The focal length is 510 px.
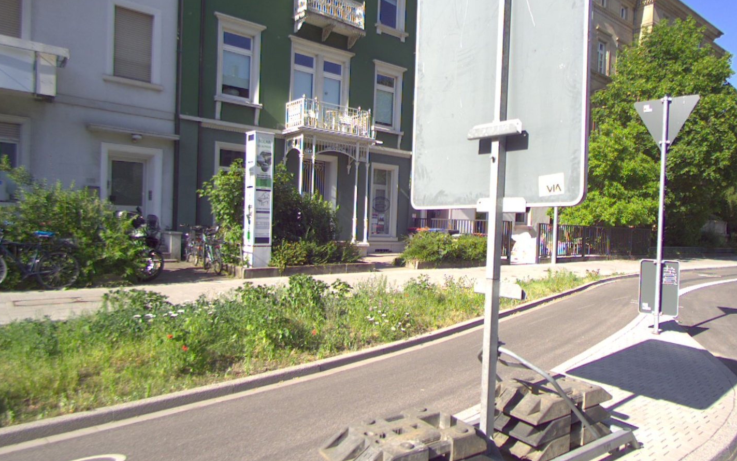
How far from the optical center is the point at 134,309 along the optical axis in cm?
707

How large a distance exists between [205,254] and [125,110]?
490 cm

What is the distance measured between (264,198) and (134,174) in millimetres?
5489

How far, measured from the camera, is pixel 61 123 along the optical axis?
47.2ft

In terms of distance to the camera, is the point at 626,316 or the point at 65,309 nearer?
the point at 65,309

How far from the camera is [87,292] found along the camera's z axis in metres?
9.65

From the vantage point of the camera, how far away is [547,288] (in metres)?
12.0

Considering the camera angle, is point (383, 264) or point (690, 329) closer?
point (690, 329)

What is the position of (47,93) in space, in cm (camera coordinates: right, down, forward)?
(-784, -323, 1316)

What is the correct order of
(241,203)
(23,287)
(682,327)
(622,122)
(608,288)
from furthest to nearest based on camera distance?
(622,122) → (241,203) → (608,288) → (23,287) → (682,327)

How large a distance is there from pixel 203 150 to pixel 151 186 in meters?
1.86

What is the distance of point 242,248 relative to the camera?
41.3ft

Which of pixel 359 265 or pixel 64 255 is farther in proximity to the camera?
pixel 359 265

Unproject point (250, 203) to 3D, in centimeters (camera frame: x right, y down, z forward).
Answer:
(-290, -65, 1302)

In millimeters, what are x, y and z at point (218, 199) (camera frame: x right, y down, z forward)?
(-3851, -769, 13541)

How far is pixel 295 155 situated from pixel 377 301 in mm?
11187

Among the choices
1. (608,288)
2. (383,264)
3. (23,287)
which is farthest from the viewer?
(383,264)

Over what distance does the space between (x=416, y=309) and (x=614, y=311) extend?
12.3ft

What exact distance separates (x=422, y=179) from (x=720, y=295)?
11988 mm

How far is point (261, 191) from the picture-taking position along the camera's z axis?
13.0 m

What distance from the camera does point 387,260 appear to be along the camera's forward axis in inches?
699

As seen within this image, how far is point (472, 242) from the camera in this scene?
17805mm

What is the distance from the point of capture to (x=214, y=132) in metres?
16.8
